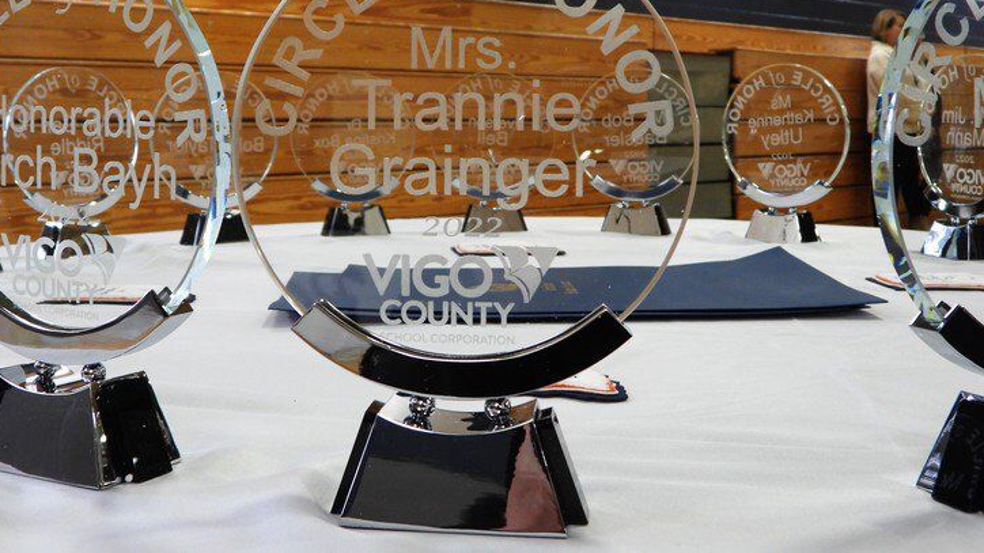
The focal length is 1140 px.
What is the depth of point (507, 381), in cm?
45.6
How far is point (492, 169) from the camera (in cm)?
47.6
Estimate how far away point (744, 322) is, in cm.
70.4
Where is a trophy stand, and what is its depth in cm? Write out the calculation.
Pixel: (460, 444)
Edges: (362, 425), (563, 442)
Span in the image = √((563 - 362)² + (442 - 425)²) = 202 px
Actual span ≈ 8.0 cm
Distance = focal length × actual span / span in the image = 1140 × 8.0 / 202 = 45.1 cm
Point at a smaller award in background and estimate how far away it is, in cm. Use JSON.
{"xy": [71, 199], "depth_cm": 52.6}
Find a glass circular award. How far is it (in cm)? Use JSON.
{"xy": [435, 141], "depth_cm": 50.1}
